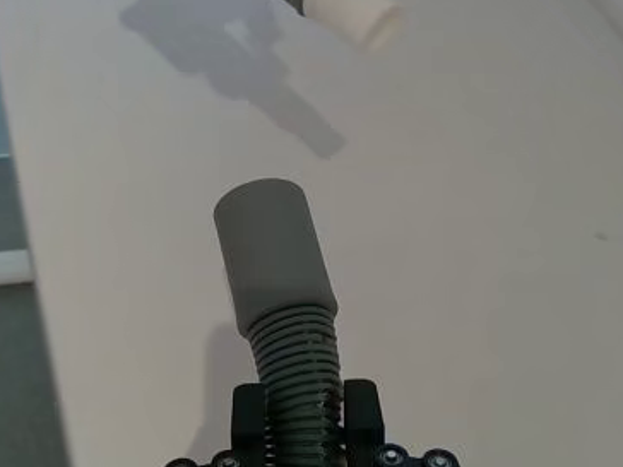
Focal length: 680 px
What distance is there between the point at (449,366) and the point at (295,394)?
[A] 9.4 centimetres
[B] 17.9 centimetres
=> [B]
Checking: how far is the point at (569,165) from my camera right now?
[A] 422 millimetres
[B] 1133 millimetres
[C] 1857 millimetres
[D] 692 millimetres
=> [A]
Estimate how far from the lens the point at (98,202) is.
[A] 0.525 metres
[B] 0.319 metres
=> [B]
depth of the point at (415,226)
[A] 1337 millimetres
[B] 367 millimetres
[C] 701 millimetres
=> [B]
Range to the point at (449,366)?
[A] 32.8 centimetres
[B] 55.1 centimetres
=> [A]
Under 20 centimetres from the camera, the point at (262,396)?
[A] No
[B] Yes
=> [B]
